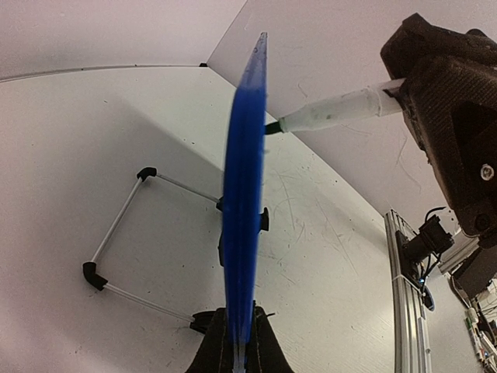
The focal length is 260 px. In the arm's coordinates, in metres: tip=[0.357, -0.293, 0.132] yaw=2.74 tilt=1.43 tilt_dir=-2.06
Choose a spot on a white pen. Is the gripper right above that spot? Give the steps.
White pen: pixel (375, 100)
Where the gripper would land: (152, 370)
Offset right in the picture ≈ -0.008 m (measured in the arm's xy plane; from this camera angle, the point appears right of the landing spot)
Offset up in the picture ≈ 0.019 m
Picture right, in the arm's axes = (cos(yaw), sin(yaw)) = (cos(2.74), sin(2.74)) = (-0.920, 0.391)
Picture up, in the arm's axes = (-sin(yaw), cos(yaw)) = (-0.391, -0.920)
Move = offset right · picture right + offset up · picture up = -0.008 · (-0.920, 0.391) + 0.019 · (-0.391, -0.920) = (0.000, -0.021) m
New position = tip + move = (0.357, -0.293) + (0.000, -0.021) = (0.357, -0.314) m
Distance to move = √(0.000² + (-0.021)²) = 0.021 m
Lined up (within 0.02 m)? 0.021 ≥ 0.02, so no
